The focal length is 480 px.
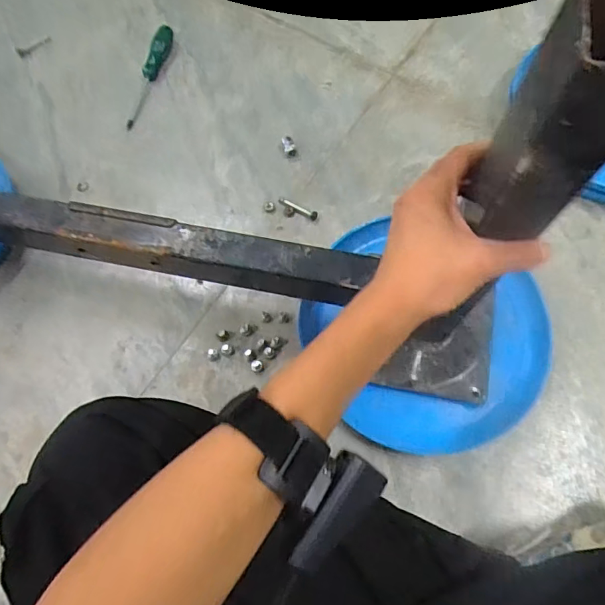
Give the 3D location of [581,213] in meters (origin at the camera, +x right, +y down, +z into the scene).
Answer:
(0.380, -0.122, 0.652)

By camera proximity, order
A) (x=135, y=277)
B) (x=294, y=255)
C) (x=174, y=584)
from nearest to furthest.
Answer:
1. (x=174, y=584)
2. (x=294, y=255)
3. (x=135, y=277)

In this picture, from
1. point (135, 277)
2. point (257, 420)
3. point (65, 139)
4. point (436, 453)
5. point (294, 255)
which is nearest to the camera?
point (257, 420)

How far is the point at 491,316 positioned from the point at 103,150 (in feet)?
1.954

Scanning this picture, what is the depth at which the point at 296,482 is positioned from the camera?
0.246 m

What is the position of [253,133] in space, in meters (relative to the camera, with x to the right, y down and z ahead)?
(-0.074, -0.256, 0.726)

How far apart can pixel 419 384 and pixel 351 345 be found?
0.313m

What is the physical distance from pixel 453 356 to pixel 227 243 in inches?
11.25

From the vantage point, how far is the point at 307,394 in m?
0.251

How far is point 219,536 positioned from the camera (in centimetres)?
21.7

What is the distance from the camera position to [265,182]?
70.0 centimetres

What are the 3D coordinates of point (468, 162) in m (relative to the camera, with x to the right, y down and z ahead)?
(0.110, -0.093, 0.319)

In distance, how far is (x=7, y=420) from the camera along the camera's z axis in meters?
0.557

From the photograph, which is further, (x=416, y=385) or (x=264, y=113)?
(x=264, y=113)

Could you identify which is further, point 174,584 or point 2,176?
point 2,176

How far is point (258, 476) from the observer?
0.764 feet

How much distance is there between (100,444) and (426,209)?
27.5cm

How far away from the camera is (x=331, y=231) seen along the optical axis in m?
0.664

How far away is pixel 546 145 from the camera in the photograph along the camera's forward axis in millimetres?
227

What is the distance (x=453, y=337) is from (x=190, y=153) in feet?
1.513

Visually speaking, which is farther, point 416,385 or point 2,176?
point 2,176

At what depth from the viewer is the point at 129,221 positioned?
0.512 m

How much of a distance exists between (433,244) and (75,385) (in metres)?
0.482
